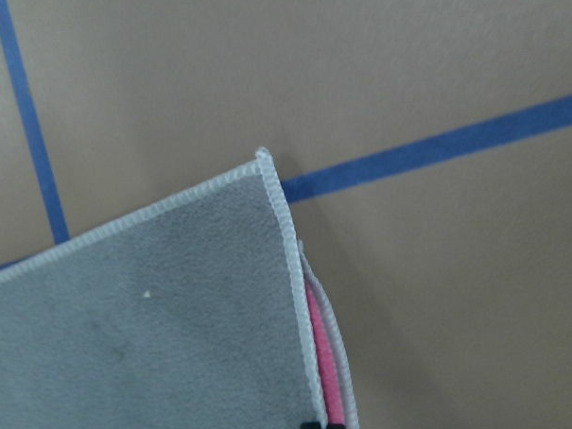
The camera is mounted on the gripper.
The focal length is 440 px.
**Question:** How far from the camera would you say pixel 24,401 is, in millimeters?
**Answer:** About 229 millimeters.

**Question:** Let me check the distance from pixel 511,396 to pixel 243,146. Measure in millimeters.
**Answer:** Looks like 143 millimeters.

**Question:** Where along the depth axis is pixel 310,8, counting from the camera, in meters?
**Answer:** Close to 0.174 meters.

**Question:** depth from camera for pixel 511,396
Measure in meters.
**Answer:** Estimated at 0.162 meters.

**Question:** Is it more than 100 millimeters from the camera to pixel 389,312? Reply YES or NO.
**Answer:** YES

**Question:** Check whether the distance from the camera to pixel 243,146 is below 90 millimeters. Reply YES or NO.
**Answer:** NO

